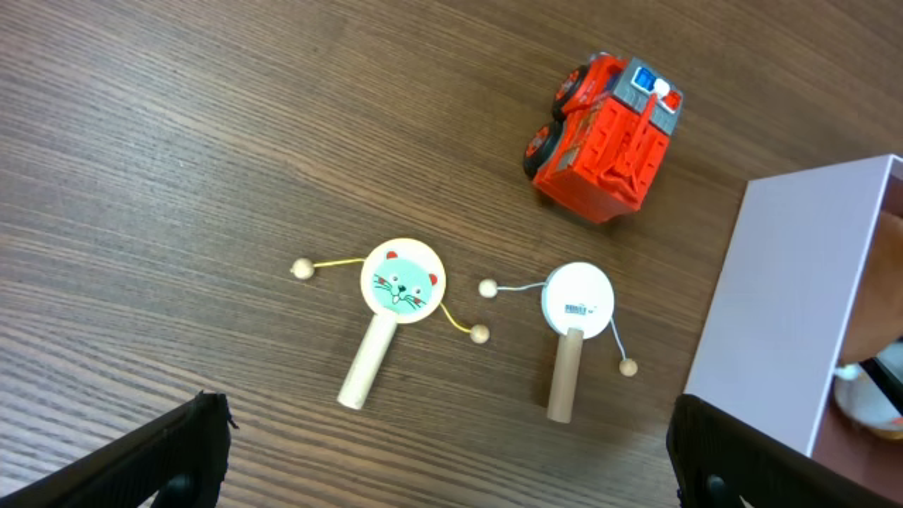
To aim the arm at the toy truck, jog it 7.3 centimetres to the right and 1.5 centimetres up.
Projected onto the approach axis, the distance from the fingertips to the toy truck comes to 16.4 centimetres.
